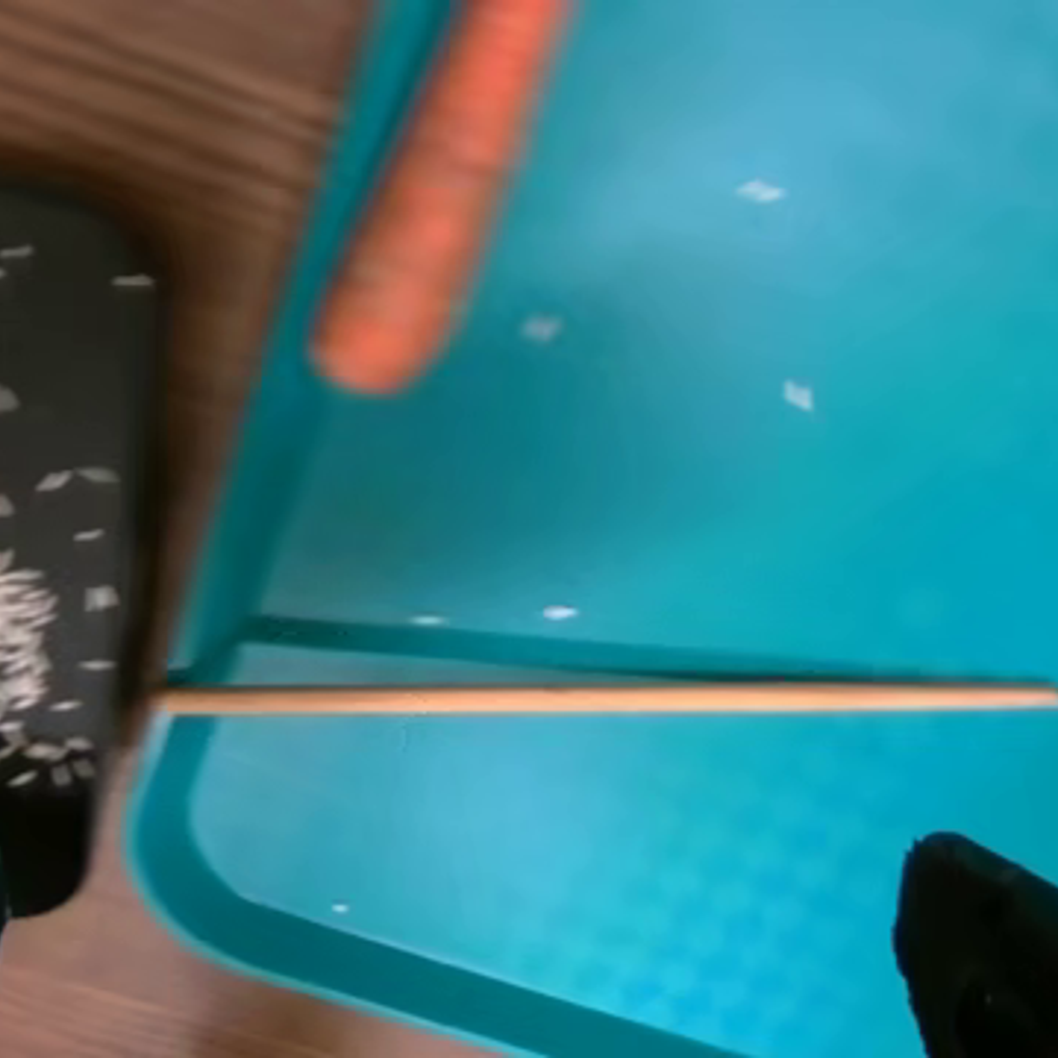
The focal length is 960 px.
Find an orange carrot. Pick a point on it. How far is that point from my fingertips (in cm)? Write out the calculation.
Where the fingertips would meet: pixel (443, 868), depth ≈ 9.5 cm
Orange carrot: pixel (412, 254), depth ≈ 19.7 cm
Ahead = object depth − fingertip depth = 19.7 − 9.5 = 10.2 cm
Right of the fingertips ≈ -0.7 cm
Down from the fingertips ≈ -9.1 cm
Distance = √(ahead² + right² + down²) = √(10.2² + (-0.7)² + (-9.1)²) = 13.7 cm
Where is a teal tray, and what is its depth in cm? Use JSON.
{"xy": [909, 383], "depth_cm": 22.8}
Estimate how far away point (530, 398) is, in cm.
23.2
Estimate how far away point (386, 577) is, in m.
0.25
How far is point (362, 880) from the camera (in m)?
0.29
